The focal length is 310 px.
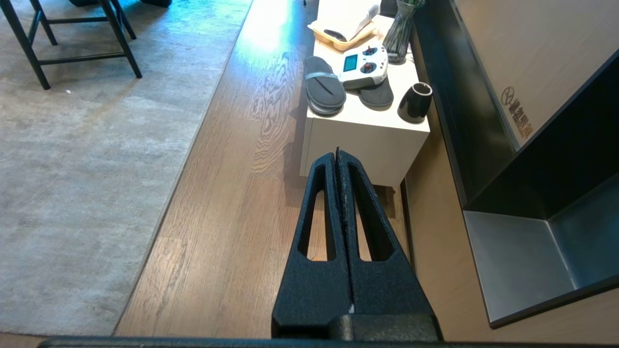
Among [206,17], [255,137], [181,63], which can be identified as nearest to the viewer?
[255,137]

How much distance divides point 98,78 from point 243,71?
2.349 feet

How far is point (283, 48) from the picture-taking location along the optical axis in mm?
1877

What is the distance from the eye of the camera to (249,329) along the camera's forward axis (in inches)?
36.93

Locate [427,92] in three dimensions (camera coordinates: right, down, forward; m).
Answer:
(0.381, -0.247, 0.969)

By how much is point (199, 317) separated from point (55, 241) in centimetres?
56.7

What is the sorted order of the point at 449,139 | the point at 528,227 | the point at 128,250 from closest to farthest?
1. the point at 528,227
2. the point at 449,139
3. the point at 128,250

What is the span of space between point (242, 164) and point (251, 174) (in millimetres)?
68

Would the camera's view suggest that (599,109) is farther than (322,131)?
No

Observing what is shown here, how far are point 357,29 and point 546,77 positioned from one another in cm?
73.9

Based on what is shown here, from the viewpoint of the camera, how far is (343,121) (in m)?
0.96

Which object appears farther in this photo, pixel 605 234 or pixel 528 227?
pixel 528 227

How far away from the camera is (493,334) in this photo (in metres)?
0.63

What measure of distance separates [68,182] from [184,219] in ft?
1.57

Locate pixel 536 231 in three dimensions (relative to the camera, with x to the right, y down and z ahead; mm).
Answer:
(595, 159, 781)

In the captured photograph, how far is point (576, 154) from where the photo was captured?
64.1cm

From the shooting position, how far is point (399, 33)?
3.682ft

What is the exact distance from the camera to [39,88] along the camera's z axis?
1.44 meters

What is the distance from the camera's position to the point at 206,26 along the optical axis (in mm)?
1924

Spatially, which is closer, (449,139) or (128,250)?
(449,139)

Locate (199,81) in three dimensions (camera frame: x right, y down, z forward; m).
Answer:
(-0.561, -0.465, 1.610)

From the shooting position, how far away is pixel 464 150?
34.14 inches

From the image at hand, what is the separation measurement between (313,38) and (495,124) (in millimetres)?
1493
